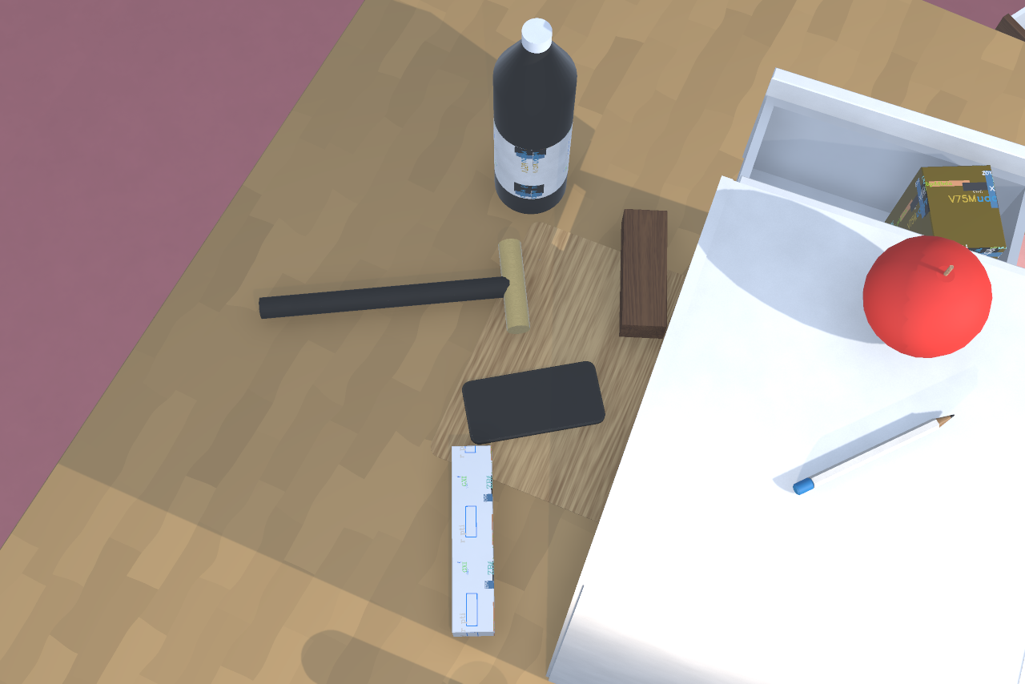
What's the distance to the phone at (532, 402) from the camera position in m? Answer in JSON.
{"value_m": 1.36}
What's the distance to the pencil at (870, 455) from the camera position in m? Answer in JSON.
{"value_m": 0.73}
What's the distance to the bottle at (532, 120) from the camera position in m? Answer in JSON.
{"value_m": 1.25}
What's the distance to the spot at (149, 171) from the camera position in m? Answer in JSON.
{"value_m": 2.37}
